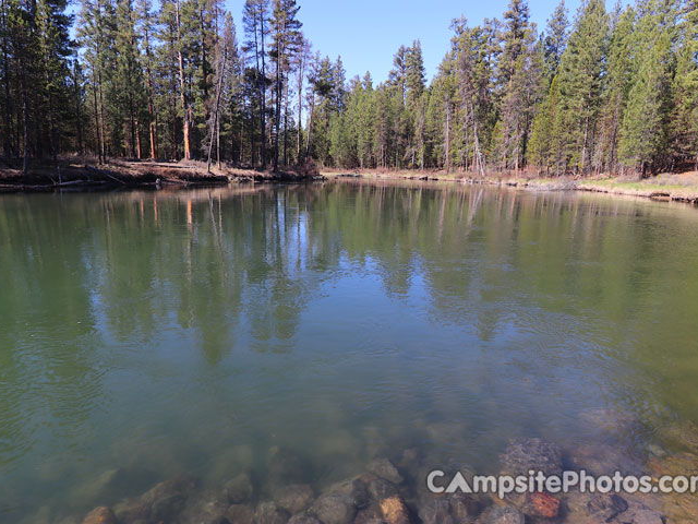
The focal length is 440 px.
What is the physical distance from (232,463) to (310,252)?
9.97 meters

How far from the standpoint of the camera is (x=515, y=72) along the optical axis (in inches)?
2608

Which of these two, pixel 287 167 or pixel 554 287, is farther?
pixel 287 167

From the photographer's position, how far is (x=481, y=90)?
237ft

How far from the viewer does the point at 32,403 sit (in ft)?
17.9

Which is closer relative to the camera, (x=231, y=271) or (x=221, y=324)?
(x=221, y=324)

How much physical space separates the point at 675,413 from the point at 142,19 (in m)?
58.4

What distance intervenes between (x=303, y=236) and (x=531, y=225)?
1137 centimetres

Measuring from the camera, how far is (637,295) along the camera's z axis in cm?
1040

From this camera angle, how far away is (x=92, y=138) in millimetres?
54030

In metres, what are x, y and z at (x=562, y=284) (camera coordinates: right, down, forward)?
(5.35, 0.56, 11.15)

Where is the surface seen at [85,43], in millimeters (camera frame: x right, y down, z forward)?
(-27802, -23075, 46643)

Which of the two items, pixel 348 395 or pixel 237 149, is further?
pixel 237 149

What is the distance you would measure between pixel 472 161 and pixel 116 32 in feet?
176

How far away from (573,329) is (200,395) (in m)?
6.66

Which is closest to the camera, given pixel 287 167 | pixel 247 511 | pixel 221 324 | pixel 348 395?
pixel 247 511

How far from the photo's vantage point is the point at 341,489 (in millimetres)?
4191

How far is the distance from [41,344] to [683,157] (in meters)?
62.4

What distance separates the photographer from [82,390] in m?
5.82

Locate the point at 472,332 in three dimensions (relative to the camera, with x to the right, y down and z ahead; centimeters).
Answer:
(225, 128, 806)

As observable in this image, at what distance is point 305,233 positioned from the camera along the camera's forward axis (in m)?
17.8

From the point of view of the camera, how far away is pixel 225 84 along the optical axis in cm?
4475

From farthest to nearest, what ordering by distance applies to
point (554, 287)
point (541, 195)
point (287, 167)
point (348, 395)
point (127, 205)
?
point (287, 167) → point (541, 195) → point (127, 205) → point (554, 287) → point (348, 395)
